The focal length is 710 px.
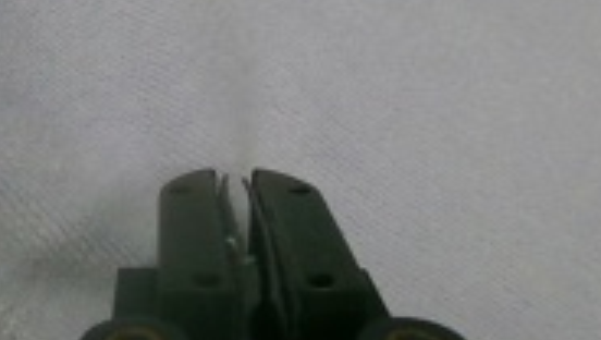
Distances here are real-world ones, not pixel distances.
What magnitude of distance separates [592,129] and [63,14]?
0.114 metres

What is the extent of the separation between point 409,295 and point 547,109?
0.214 feet

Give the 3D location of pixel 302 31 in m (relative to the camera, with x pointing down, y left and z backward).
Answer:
(-0.027, 0.000, -0.141)

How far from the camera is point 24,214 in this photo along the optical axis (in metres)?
0.092

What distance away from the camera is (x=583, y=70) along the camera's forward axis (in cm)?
17.7

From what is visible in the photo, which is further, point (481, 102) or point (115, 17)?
point (481, 102)

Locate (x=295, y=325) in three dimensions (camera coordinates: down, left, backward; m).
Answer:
(0.017, 0.001, -0.076)

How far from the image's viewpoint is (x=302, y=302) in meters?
0.076

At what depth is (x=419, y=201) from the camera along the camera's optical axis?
0.130m

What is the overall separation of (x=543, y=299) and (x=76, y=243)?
0.266ft

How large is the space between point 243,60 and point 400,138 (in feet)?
0.106

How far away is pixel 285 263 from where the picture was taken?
8.2 centimetres

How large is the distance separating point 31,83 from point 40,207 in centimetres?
2.4

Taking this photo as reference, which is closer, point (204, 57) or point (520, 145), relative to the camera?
point (204, 57)

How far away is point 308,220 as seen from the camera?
3.55 inches

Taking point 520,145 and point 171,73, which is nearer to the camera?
point 171,73

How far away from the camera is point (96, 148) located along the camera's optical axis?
10.4 cm

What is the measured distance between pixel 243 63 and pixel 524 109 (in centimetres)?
6.4

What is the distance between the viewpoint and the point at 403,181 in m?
0.130

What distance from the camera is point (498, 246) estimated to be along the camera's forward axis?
0.434 ft

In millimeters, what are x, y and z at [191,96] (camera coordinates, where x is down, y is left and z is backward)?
(-12, 19, -118)
